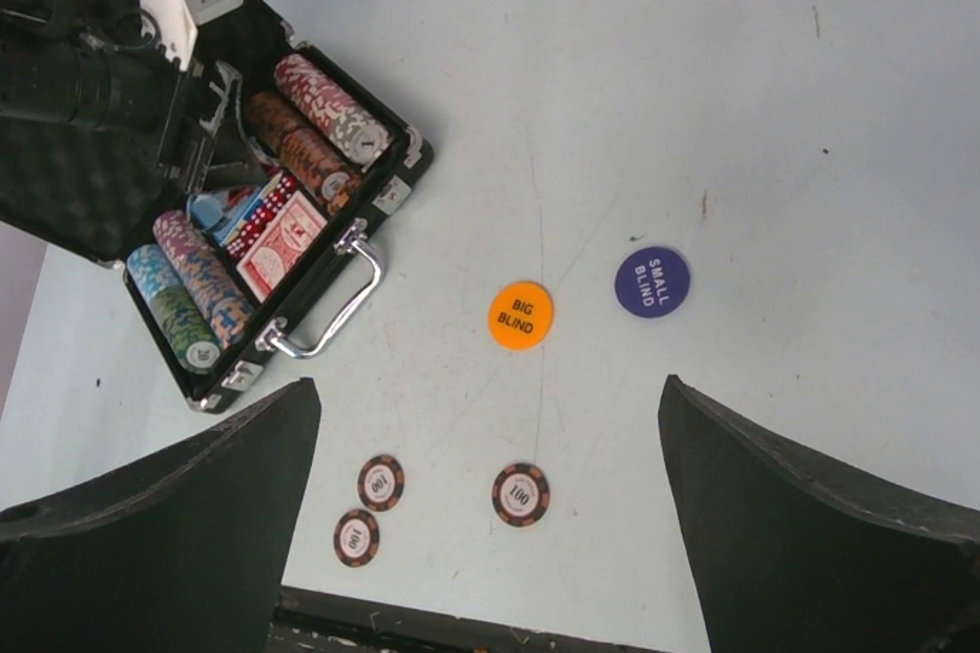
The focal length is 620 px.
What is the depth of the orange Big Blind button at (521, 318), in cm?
44.8
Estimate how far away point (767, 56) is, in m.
0.40
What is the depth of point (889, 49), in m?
0.37
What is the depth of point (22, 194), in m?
0.54
